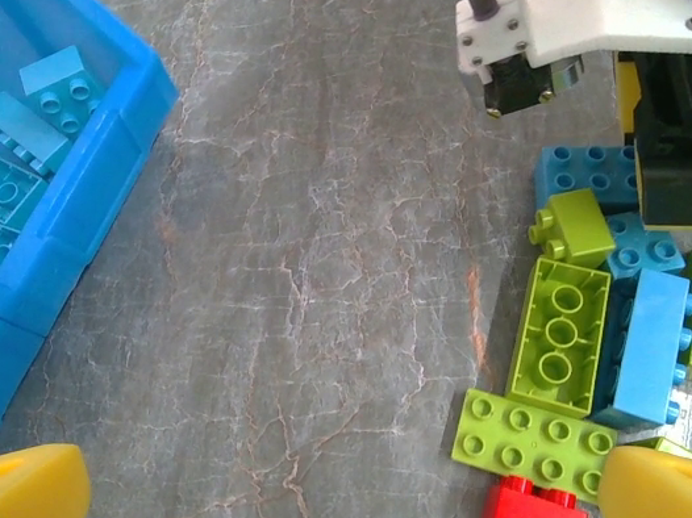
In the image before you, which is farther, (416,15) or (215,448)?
(416,15)

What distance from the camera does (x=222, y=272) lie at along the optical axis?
27.5 cm

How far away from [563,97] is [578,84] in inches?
0.49

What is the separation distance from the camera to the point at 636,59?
7.42 inches

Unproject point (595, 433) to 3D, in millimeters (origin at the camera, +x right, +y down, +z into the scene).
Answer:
(102, 71, 209)

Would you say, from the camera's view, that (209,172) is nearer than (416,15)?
Yes

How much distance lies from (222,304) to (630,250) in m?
0.196

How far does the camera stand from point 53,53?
11.11 inches

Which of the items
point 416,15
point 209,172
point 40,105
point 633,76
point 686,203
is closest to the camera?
point 686,203

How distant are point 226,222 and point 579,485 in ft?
0.696

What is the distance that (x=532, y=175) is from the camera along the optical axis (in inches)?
11.05

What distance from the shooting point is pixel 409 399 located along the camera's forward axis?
238 millimetres

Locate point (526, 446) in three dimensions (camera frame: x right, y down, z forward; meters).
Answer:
(0.075, 0.078, 0.213)

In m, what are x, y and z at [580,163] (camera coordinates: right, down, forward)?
(0.117, -0.047, 0.260)

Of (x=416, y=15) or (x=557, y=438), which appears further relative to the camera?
(x=416, y=15)

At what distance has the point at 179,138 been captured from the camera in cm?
31.7

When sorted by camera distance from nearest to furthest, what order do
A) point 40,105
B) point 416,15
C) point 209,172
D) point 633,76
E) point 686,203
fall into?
point 686,203, point 633,76, point 40,105, point 209,172, point 416,15

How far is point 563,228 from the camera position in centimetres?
23.0

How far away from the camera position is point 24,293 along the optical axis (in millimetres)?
225

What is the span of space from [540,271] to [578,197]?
3.7 cm

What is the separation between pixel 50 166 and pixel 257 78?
13.3cm

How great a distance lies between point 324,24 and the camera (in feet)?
1.126

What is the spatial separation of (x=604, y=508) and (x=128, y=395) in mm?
225
